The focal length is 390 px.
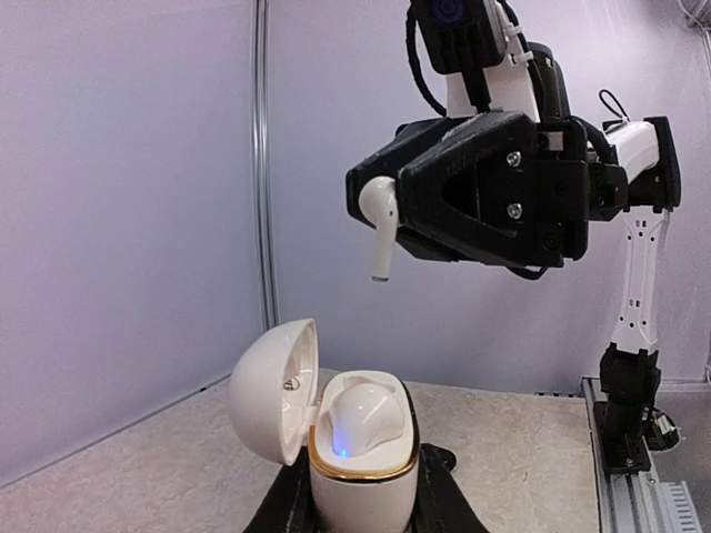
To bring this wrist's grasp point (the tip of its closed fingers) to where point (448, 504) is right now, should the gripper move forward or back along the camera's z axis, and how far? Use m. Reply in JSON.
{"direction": "back", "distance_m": 0.030}

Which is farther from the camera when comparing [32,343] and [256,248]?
[256,248]

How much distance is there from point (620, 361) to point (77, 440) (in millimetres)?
843

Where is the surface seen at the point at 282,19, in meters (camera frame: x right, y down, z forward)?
(-0.188, -0.629, 0.848)

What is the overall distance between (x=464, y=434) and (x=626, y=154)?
0.45 meters

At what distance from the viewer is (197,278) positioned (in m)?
0.77

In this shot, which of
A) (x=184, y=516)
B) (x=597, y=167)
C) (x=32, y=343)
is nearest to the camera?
(x=597, y=167)

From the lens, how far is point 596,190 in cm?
24.1

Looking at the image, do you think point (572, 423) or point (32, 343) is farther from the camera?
point (572, 423)

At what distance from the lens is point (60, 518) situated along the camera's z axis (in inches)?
12.46

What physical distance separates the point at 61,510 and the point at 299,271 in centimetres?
71.5

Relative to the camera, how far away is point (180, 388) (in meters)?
0.72

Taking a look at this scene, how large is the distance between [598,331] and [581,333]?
0.115ft

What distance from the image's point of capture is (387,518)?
6.3cm

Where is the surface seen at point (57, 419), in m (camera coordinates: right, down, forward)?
(-0.483, 0.245, 0.470)

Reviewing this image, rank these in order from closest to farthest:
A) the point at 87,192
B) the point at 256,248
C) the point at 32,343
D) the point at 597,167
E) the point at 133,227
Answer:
1. the point at 597,167
2. the point at 32,343
3. the point at 87,192
4. the point at 133,227
5. the point at 256,248

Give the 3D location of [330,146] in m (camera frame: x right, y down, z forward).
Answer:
(-0.059, -0.271, 0.848)

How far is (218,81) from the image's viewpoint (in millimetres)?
778

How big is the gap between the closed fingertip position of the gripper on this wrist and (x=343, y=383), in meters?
0.03

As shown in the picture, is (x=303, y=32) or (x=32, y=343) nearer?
(x=32, y=343)

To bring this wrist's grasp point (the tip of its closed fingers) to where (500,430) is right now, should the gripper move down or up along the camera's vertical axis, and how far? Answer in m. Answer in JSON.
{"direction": "down", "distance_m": 0.204}

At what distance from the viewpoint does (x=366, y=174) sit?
4.96 inches

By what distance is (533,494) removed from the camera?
0.39 m

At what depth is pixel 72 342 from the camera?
1.680 ft

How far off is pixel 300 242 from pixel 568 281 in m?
0.59

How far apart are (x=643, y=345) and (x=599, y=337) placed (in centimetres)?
28.1

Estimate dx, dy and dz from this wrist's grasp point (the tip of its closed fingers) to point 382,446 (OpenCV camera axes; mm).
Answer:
(4, -17, -27)
